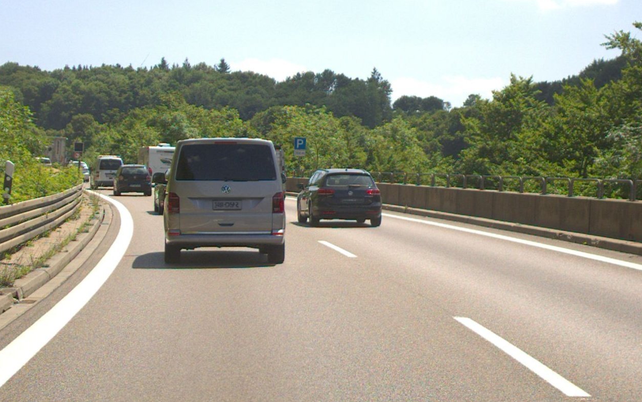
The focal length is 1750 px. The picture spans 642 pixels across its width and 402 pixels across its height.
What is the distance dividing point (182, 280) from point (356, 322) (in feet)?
19.9

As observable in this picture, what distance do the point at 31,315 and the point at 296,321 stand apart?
276 cm

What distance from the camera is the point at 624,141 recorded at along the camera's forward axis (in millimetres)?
63280

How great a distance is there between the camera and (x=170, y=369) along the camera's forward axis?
13077 millimetres

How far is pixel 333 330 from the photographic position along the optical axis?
16.1 m

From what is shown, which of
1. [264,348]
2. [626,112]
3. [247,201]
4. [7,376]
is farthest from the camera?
[626,112]

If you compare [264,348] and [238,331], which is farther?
[238,331]

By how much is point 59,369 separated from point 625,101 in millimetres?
50358

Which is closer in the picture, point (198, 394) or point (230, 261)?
point (198, 394)

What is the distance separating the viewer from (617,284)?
885 inches

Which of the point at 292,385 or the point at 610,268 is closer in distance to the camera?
the point at 292,385

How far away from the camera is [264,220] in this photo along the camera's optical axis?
84.7 feet

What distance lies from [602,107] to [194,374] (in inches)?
2030

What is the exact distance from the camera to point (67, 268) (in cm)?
2405

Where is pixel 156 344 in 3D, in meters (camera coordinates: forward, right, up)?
(14.90, -1.40, -1.22)

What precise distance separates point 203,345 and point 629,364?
3.57 meters

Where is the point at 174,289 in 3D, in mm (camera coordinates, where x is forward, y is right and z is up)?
(21110, -1772, -1052)

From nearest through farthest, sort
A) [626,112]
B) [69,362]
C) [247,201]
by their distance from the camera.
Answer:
[69,362] → [247,201] → [626,112]

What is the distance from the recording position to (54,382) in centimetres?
1217

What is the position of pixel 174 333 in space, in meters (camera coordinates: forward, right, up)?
(15.92, -1.33, -1.19)

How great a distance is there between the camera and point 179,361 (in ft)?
44.6

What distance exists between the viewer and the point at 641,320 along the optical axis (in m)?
17.4

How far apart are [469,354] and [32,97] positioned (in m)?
48.3
